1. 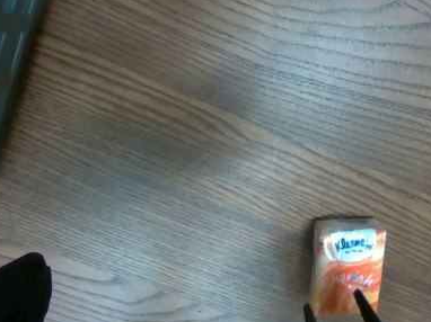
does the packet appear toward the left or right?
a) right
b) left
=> a
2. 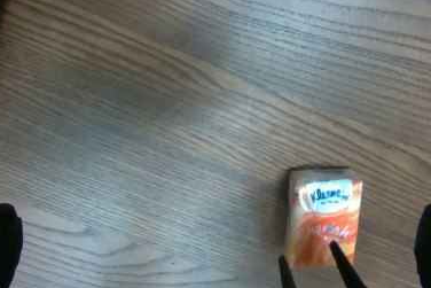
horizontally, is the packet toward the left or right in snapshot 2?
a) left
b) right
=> b
